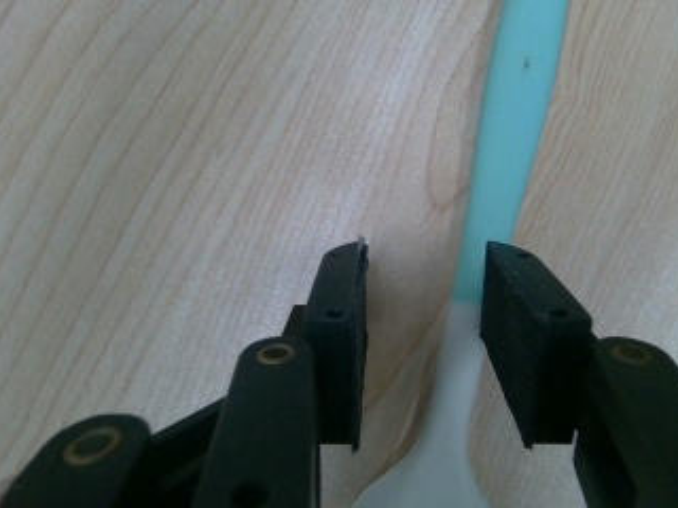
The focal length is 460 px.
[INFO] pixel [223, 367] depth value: 4.7 inches.
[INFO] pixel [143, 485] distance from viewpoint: 2.2 inches.
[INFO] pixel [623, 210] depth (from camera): 4.5 inches.
